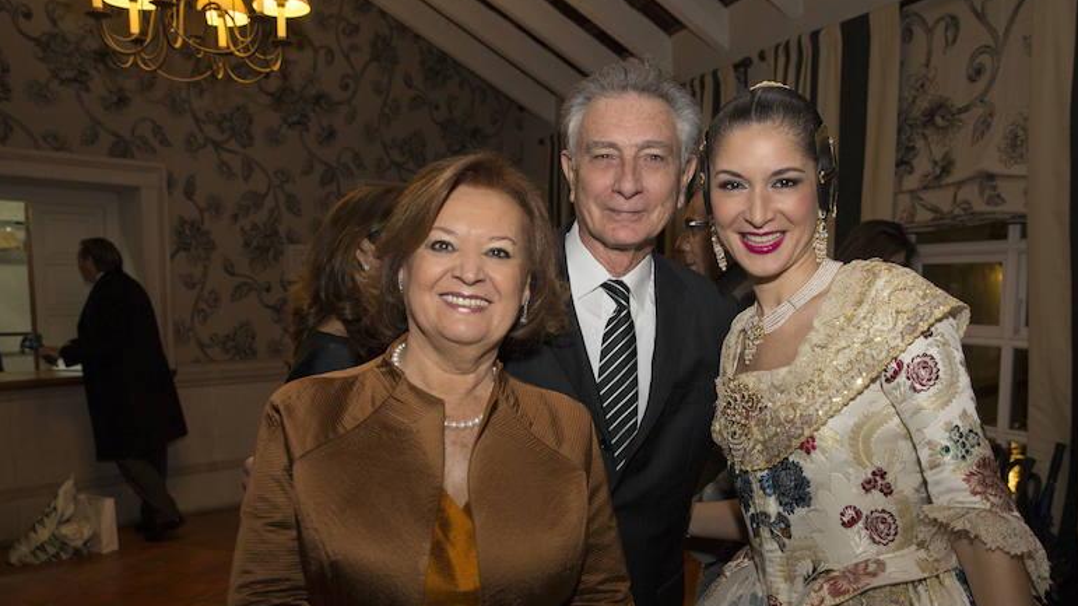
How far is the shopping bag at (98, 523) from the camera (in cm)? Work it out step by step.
Edge pixels: (95, 494), (100, 555)
Physical size ≈ 37.5 cm
Size in pixels = √((100 − 95)² + (555 − 494)²) = 61 px
Focal length ≈ 780 px
Depth = focal length × physical size ÷ size in pixels = 780 × 37.5 ÷ 61 = 479.5 cm
